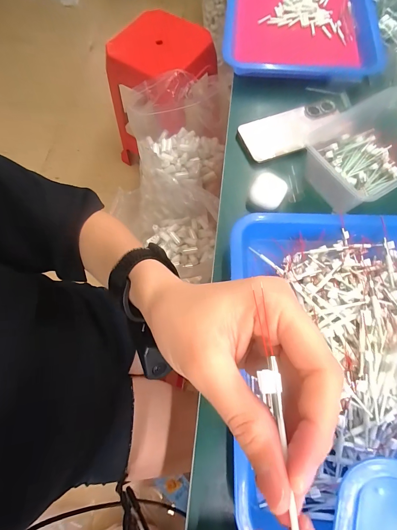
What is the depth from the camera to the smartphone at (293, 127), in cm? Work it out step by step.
Edge pixels: (241, 142), (338, 112)
True size parallel to the image plane ≈ 15.6 cm
Size in the image = √((338 − 241)² + (142 − 112)²) = 102 px
Focal length ≈ 260 px
Depth = focal length × true size ÷ size in the image = 260 × 15.6 ÷ 102 = 39.8 cm
